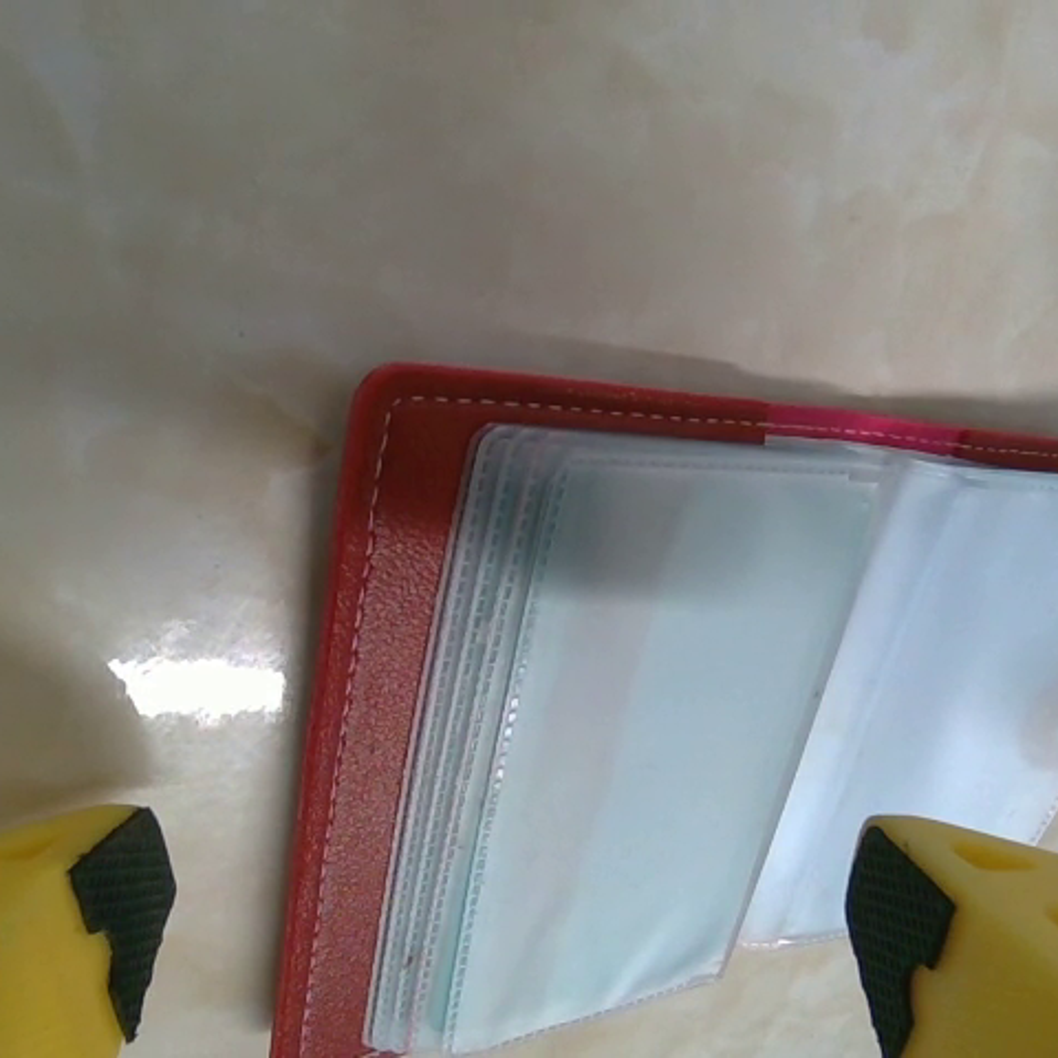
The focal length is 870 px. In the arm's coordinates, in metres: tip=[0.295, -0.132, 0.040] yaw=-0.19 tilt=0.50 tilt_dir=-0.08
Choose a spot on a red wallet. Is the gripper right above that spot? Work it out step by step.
Red wallet: at (360, 660)
Going straight down, the gripper lands at: (439, 762)
Offset right in the picture ~ -0.008 m
Offset up in the picture ~ 0.016 m
Picture right, in the arm's axes = (cos(yaw), sin(yaw)) = (cos(-0.19), sin(-0.19)) = (0.982, -0.189)
Picture up, in the arm's axes = (-sin(yaw), cos(yaw)) = (0.189, 0.982)
Move = offset right * picture right + offset up * picture up = -0.008 * (0.982, -0.189) + 0.016 * (0.189, 0.982) = (-0.005, 0.017) m
New position = tip + move = (0.295, -0.132) + (-0.005, 0.017) = (0.290, -0.115) m
Distance to move = sqrt((-0.005)**2 + 0.017**2) = 0.018 m
Lined up (within 0.02 m)? 0.018 < 0.02, so yes
